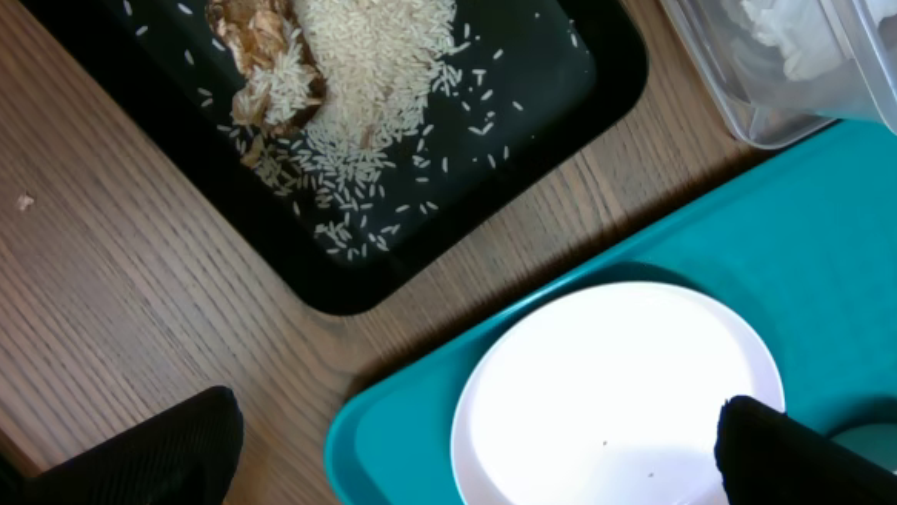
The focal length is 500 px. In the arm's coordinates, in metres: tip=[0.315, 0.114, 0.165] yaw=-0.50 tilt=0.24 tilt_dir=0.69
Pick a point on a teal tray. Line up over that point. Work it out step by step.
Teal tray: pixel (823, 244)
Going straight down, the gripper lands at: (452, 234)
Offset right in the picture: about 0.206 m
Offset up in the picture: about -0.010 m
Picture right, in the arm's axes = (cos(yaw), sin(yaw)) = (cos(-0.50), sin(-0.50)) = (0.878, -0.479)
Picture up, in the arm's axes = (-sin(yaw), cos(yaw)) = (0.479, 0.878)
Move = offset right * picture right + offset up * picture up = 0.206 * (0.878, -0.479) + (-0.010) * (0.479, 0.878) = (0.176, -0.107) m
New position = tip + move = (0.315, 0.114) + (0.176, -0.107) = (0.491, 0.007) m
Length of the move = sqrt(0.176^2 + (-0.107)^2) = 0.206 m
Already lined up (within 0.02 m)? 0.206 >= 0.02, so no
